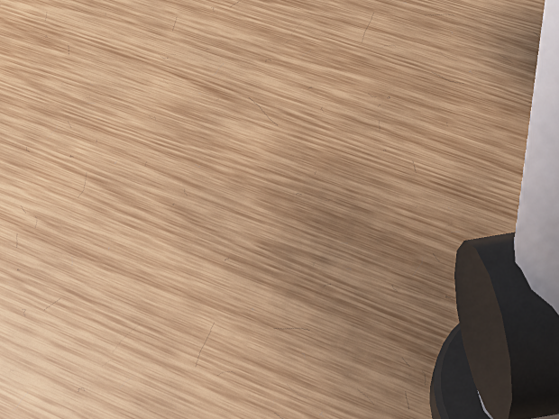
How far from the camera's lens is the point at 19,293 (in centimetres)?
67.5

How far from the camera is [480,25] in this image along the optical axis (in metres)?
0.78

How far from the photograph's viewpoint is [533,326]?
44.3 centimetres

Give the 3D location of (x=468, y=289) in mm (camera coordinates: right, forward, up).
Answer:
(101, 501, -43)

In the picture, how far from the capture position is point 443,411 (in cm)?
58.5

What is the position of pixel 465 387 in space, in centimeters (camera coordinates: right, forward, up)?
(11.7, 59.0, -11.3)

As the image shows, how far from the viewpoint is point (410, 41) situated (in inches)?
30.61

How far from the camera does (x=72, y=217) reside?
0.71 metres

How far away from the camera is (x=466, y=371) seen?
0.60 metres

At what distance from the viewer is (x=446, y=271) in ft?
2.20

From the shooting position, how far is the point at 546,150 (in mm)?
393

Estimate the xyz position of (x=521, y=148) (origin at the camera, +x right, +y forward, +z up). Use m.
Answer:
(0.186, 0.720, 0.047)
